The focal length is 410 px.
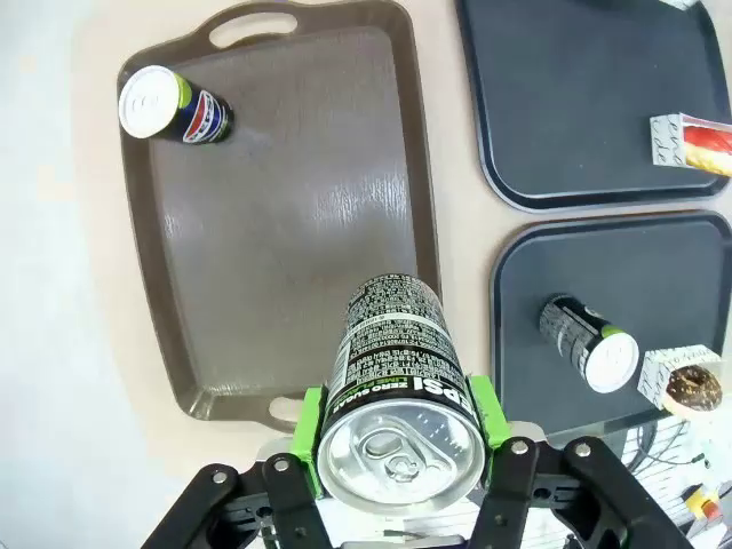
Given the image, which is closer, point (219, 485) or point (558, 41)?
point (219, 485)

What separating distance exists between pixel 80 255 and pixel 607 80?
0.598m

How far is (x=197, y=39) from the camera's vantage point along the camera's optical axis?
319mm

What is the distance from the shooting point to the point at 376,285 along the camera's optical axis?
0.185 metres

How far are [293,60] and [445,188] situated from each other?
0.184 meters

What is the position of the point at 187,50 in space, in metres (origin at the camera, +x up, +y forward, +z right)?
(0.219, 0.328, -0.170)

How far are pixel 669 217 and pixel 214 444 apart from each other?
58.6 centimetres

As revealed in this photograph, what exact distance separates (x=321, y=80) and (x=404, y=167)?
0.360 feet

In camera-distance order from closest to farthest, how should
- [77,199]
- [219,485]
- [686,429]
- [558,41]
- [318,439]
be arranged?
1. [219,485]
2. [318,439]
3. [558,41]
4. [77,199]
5. [686,429]

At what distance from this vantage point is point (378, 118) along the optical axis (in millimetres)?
352

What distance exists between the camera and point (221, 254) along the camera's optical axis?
38.9cm

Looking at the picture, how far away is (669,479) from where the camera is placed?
649 mm

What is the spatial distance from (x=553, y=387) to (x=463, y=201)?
9.01 inches

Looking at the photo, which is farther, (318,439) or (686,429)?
(686,429)

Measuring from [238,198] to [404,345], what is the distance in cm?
29.3

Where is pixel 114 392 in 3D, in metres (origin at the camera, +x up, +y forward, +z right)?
(-0.142, 0.444, -0.316)

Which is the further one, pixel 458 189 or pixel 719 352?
pixel 719 352

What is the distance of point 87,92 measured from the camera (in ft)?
1.146

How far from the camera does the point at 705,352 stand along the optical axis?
38.3cm

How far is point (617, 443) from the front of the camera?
608 mm

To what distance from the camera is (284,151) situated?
1.186 ft

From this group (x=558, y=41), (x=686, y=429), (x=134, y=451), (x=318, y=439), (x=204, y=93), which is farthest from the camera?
(x=686, y=429)

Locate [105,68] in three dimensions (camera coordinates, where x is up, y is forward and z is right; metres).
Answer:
(0.229, 0.343, -0.280)
